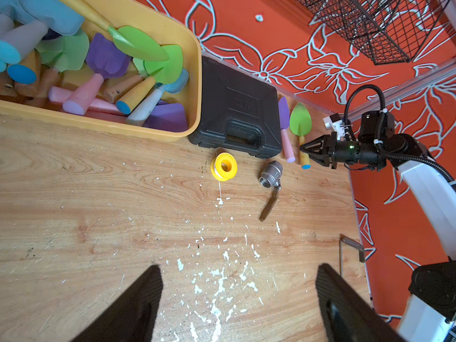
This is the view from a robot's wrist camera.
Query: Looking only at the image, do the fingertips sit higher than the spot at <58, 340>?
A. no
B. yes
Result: B.
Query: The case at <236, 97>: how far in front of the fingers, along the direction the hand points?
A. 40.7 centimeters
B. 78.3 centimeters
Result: A.
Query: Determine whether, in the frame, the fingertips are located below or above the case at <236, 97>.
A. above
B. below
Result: B.
